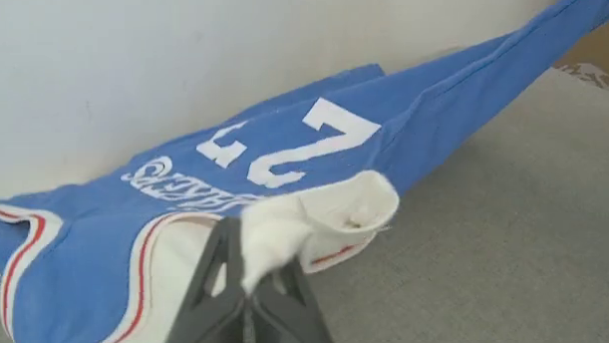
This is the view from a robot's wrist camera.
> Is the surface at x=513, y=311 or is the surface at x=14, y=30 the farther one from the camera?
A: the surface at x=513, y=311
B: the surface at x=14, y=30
B
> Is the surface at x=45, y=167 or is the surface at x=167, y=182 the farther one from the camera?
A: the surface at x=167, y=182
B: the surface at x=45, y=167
B
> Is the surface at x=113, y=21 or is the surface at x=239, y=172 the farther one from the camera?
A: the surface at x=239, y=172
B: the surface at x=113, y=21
B
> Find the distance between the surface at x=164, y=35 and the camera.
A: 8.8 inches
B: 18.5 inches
B
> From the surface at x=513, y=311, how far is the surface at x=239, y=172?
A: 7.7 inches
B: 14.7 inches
A
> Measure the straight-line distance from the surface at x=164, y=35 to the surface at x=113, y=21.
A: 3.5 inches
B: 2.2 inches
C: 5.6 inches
B
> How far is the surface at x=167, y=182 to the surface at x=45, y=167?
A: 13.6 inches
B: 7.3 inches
B
